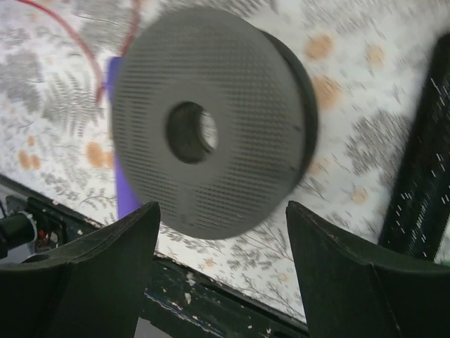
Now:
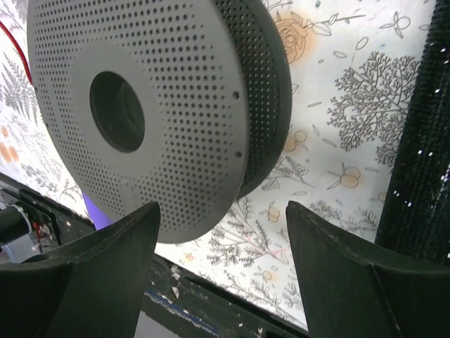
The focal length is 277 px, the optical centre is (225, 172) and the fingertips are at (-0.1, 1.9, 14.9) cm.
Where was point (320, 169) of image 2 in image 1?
[336, 188]
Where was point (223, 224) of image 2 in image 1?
[248, 232]
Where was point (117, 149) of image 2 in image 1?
[181, 161]
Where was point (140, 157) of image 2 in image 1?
[203, 167]
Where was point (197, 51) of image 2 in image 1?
[270, 95]
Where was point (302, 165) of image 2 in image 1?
[322, 184]
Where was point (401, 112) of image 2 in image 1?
[397, 151]
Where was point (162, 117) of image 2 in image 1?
[231, 138]
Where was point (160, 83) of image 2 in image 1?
[235, 114]
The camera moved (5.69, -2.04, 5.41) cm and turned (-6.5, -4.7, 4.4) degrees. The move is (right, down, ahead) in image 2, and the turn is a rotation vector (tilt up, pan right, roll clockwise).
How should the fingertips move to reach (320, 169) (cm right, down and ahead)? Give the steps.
Same point in image 1: (336, 188)
Lens distortion: small
Corrected for the turn = (336, 188) rotated by (6.5, 4.7, -4.4) degrees = (363, 147)
Parallax in x = 363 − 320 = 43 px
Pixels from centre = 363 − 225 = 138 px
Depth = (focal length × move right − pixels from centre × move ahead) ÷ parallax = (277 × 5.69 − 138 × 5.41) ÷ 43 = (1576.13 − 746.58) ÷ 43 = 829.55 ÷ 43 = 19.3 cm
Right of the camera = (x − centre x) × depth ÷ focal length = (320 − 225) × 19.3 ÷ 277 = 6.6 cm
Down from the camera = (y − centre y) × depth ÷ focal length = (169 − 172) × 19.3 ÷ 277 = -0.2 cm
Offset = (right, down, depth) − fingertips = (6.6, -0.2, 19.3) − (-0.1, 1.9, 14.9) = (6.7, -2.1, 4.4) cm
Between the fingers? no
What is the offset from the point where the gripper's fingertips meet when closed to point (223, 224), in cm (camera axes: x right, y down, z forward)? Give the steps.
Same point in image 1: (248, 232)
Lens distortion: small
Corrected for the turn = (248, 232) rotated by (6.5, 4.7, -4.4) degrees = (274, 197)
Parallax in x = 274 − 223 = 51 px
Pixels from centre = 274 − 225 = 49 px
Depth = (focal length × move right − pixels from centre × move ahead) ÷ parallax = (277 × 5.69 − 49 × 5.41) ÷ 51 = (1576.13 − 265.09) ÷ 51 = 1311.04 ÷ 51 = 25.7 cm
Right of the camera = (x − centre x) × depth ÷ focal length = (223 − 225) × 25.7 ÷ 277 = -0.2 cm
Down from the camera = (y − centre y) × depth ÷ focal length = (224 − 172) × 25.7 ÷ 277 = 4.8 cm
Offset = (right, down, depth) − fingertips = (-0.2, 4.8, 25.7) − (-0.1, 1.9, 14.9) = (-0.1, 2.9, 10.8) cm
Between the fingers? no
